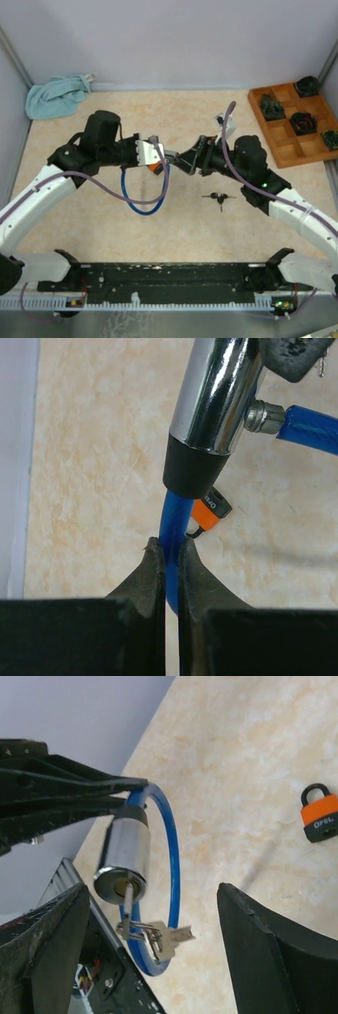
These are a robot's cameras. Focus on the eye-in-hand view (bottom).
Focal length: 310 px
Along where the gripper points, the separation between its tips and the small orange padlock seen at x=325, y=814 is 16.2 cm.
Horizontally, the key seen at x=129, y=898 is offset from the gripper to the left.
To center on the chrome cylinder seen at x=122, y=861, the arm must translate left.
